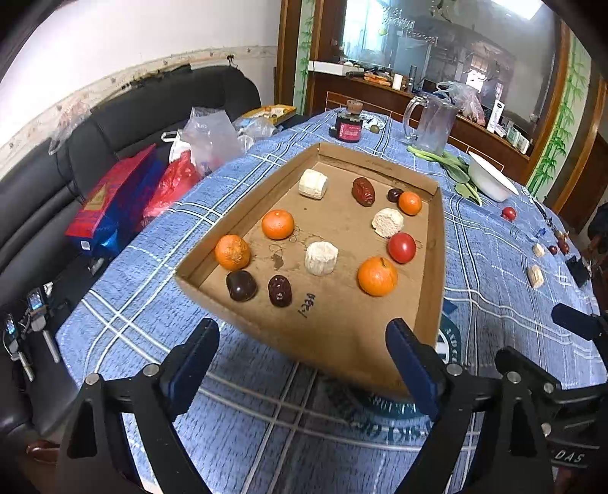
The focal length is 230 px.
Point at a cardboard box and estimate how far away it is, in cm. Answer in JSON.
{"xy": [338, 336], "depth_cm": 17.9}
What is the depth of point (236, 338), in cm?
17.3
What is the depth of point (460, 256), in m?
0.256
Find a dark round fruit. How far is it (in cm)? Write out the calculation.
Position in the image: (241, 285)
Opposite edges: (237, 270), (246, 300)
Size in pixels = √((246 - 237)² + (300 - 270)²) = 31 px
True size ≈ 2.6 cm
Depth = focal length × true size / size in pixels = 230 × 2.6 / 31 = 19.3 cm
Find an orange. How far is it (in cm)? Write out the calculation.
Position in the image: (376, 275)
Opposite edges: (364, 261), (390, 291)
Size in pixels = √((390 - 364)² + (291 - 261)²) = 40 px
True size ≈ 3.5 cm
Depth = focal length × true size / size in pixels = 230 × 3.5 / 40 = 20.1 cm
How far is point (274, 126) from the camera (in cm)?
94.9
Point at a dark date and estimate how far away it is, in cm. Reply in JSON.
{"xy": [364, 192], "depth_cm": 28.2}
